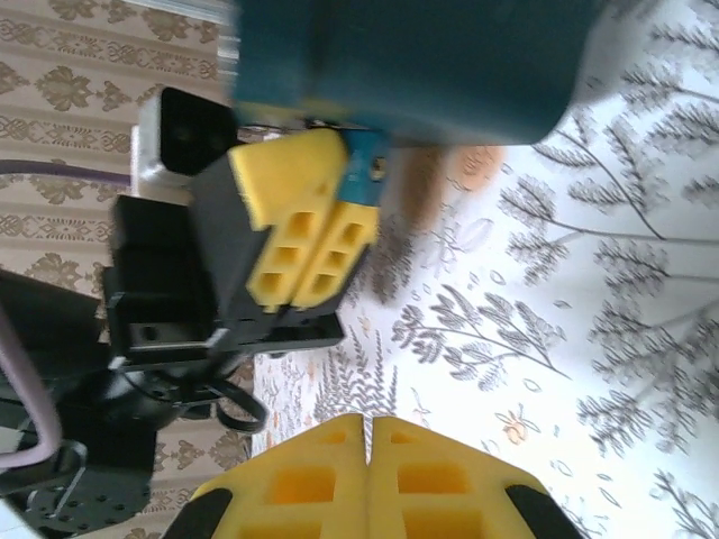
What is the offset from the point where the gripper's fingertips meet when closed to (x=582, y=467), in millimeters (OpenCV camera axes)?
(56, 16, 20)

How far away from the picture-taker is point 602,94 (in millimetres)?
113

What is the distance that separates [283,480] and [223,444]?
740mm

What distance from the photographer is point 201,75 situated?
730 millimetres

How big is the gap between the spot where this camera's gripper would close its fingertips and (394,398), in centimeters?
12.8

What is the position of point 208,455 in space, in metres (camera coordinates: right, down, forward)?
(-0.255, 0.308, 0.721)

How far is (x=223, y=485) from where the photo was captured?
6.5 cm

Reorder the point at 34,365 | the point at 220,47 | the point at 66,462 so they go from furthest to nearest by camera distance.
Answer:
the point at 220,47
the point at 66,462
the point at 34,365

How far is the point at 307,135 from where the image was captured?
14.7 cm

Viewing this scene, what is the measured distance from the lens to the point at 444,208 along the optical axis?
0.598 ft

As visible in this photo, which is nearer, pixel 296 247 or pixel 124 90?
pixel 296 247

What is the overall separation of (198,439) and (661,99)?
0.772 metres

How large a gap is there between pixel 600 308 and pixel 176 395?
0.590ft

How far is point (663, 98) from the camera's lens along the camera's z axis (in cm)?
9.8

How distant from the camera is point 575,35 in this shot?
0.305ft

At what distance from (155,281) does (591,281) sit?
5.81 inches

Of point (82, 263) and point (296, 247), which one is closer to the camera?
point (296, 247)

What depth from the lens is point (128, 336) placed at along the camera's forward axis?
0.511 ft

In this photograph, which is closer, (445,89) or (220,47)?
(445,89)

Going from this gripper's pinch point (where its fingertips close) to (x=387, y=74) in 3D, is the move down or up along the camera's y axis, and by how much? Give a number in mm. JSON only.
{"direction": "up", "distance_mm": 74}

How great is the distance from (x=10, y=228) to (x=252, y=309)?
67.3cm

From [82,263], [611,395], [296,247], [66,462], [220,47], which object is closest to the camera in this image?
[611,395]

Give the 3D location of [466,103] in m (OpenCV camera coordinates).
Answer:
(0.023, -0.036, 0.096)

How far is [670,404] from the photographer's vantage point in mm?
94

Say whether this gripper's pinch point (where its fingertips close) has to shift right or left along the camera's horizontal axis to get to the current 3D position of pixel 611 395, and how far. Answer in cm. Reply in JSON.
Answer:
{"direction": "right", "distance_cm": 6.0}

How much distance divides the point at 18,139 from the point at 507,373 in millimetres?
774

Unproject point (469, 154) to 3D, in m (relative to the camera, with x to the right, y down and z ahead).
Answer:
(0.041, -0.044, 0.167)
